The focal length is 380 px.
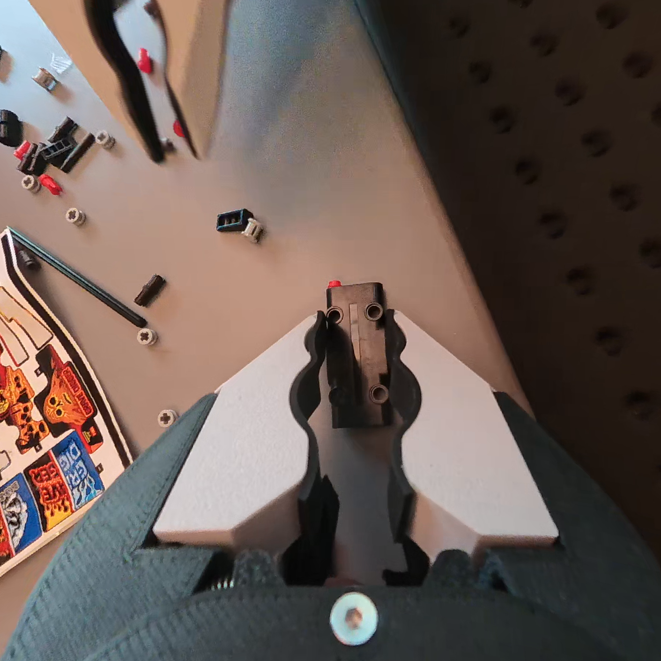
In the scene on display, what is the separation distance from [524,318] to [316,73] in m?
0.147

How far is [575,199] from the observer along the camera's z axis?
126 millimetres

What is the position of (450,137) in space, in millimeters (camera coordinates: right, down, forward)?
(47, -72, 146)

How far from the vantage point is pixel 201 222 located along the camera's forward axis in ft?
0.606

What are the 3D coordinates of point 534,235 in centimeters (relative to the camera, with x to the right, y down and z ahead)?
(7.1, -3.2, 12.7)

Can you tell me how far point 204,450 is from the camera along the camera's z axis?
79 mm

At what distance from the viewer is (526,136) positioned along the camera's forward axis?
5.29 inches

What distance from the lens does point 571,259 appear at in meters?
0.122

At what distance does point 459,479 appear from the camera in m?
0.068

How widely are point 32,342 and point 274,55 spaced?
0.586 ft

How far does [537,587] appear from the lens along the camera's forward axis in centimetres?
5.1

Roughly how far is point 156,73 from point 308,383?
0.195 metres

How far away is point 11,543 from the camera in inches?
6.81

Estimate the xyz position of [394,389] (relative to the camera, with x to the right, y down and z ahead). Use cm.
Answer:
(1.9, 1.8, 10.5)

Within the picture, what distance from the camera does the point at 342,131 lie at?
176mm

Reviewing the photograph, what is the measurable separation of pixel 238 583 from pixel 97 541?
2.6 cm

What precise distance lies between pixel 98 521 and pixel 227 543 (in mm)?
23

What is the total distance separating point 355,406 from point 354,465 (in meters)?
0.025
